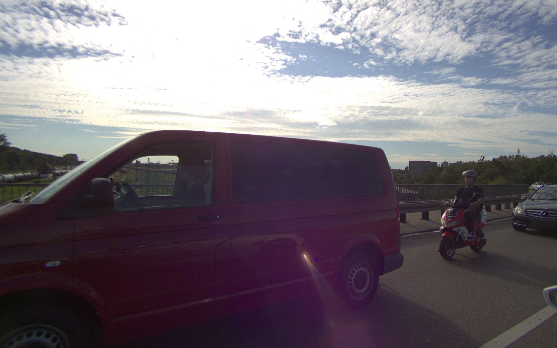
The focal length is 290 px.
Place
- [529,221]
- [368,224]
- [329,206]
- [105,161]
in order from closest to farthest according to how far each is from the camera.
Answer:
[105,161] < [329,206] < [368,224] < [529,221]

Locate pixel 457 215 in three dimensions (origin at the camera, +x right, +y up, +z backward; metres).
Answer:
(3.48, -0.74, -5.61)

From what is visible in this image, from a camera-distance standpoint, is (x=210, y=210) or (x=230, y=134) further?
(x=230, y=134)

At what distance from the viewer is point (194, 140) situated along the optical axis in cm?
251

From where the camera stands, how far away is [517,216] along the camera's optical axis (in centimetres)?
843

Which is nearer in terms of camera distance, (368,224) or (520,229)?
(368,224)

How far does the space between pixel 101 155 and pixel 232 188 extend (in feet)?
3.38

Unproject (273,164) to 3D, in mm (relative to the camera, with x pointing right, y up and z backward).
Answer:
(-122, 177, -4694)

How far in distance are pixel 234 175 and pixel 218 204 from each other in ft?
0.92

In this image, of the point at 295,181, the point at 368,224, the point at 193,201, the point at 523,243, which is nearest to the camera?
the point at 193,201

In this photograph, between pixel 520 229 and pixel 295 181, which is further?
pixel 520 229

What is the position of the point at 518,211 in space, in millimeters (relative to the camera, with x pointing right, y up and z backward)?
(7292, -1035, -8765)

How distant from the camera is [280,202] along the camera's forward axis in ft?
9.14

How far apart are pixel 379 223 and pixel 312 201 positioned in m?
1.12

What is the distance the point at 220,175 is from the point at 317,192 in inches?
44.3

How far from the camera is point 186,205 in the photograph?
2.33 m

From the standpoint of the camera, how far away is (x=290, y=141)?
305 centimetres

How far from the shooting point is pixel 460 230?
5.60 metres

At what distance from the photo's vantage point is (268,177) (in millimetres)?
4520

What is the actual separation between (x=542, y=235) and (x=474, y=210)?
3898mm

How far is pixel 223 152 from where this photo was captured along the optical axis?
2.57 metres

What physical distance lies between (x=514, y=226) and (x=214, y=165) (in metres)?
10.3

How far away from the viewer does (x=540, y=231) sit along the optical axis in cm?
832
